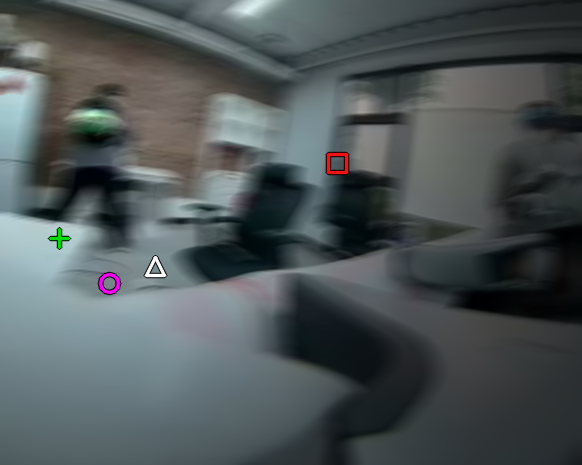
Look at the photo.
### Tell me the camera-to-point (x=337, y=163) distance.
10.2 ft or so.

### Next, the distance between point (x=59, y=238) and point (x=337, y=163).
10.0 ft

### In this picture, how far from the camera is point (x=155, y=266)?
Close to 6.4 ft.

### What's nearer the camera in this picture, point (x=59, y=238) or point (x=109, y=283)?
Point (x=59, y=238) is the nearer one.

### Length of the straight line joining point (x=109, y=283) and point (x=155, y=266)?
My estimate is 1.5 ft.

